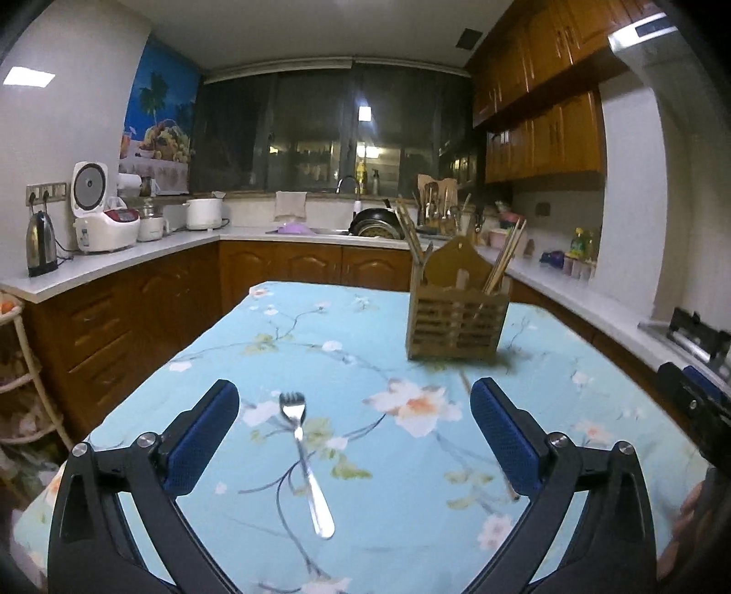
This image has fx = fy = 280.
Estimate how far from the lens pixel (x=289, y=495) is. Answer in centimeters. 18.0 centimeters
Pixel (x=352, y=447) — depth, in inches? 9.4 inches
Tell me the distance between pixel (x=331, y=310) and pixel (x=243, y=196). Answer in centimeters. 173.6 centimeters
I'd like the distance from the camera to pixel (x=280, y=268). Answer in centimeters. 147.5 centimeters
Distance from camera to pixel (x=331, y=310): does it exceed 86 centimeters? no
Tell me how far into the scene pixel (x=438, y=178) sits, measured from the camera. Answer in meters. 1.917 meters
